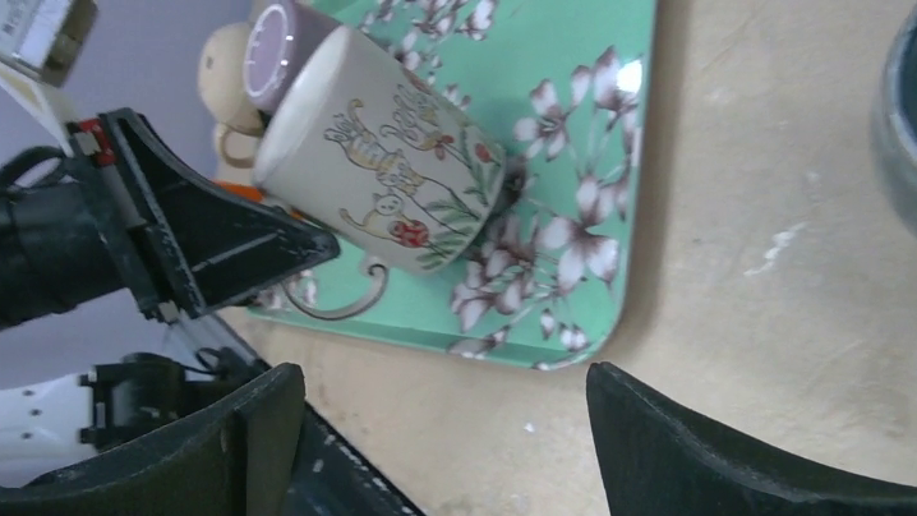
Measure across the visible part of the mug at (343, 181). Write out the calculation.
Physical size ≈ 12.4 cm
Edge pixels: (269, 123), (447, 262)
Apparent size = √((447 - 269)² + (262 - 123)²) = 226 px
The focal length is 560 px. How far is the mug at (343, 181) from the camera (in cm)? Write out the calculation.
Distance from the camera = focal length · physical size / apparent size = 560 · 12.4 / 226 = 30.7 cm
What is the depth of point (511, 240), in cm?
34.2
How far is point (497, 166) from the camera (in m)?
0.327
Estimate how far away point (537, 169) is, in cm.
33.1
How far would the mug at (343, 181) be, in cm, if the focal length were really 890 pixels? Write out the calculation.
Distance from the camera = focal length · physical size / apparent size = 890 · 12.4 / 226 = 48.8 cm
